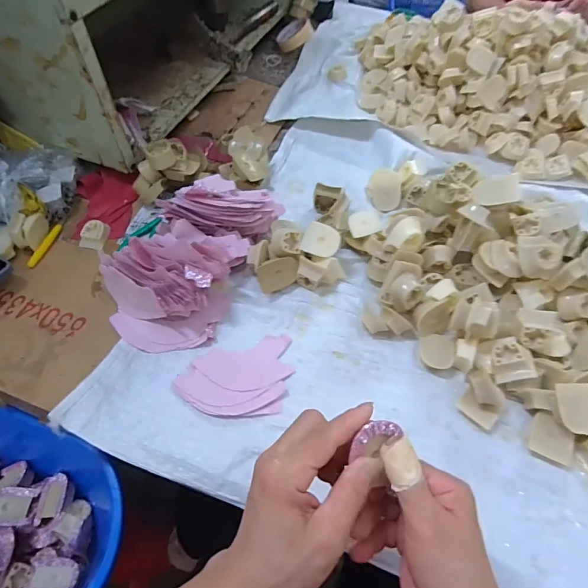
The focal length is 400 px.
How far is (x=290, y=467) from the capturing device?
0.804 feet

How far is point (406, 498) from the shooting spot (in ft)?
0.849

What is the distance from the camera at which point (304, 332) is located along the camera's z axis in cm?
51.1

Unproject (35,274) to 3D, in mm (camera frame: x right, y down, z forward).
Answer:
(-360, -28, 552)

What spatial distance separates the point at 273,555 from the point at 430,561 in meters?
0.094

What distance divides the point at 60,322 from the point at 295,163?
443 millimetres

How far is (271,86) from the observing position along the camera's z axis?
81.8 cm

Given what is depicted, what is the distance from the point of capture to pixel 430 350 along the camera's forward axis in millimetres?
475

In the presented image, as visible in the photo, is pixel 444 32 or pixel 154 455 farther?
pixel 444 32

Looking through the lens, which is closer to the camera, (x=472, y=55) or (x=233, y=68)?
(x=472, y=55)

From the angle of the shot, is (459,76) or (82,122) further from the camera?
(459,76)

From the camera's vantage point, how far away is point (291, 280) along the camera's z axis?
538 millimetres

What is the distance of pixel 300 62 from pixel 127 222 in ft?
1.859

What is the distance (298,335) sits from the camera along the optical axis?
50.8cm

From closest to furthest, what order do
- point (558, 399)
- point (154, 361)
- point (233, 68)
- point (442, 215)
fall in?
point (558, 399) → point (154, 361) → point (442, 215) → point (233, 68)

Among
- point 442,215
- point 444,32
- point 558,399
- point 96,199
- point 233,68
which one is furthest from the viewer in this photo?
point 233,68

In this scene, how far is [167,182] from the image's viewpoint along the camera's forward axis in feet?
1.980

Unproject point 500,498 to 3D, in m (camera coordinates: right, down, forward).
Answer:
(0.209, 0.207, 0.400)

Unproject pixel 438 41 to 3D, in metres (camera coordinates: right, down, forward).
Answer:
(0.265, -0.461, 0.723)

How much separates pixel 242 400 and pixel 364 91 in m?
0.684

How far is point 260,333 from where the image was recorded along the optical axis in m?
0.508

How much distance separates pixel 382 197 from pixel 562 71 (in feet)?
1.286

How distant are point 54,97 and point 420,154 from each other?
1.867 feet
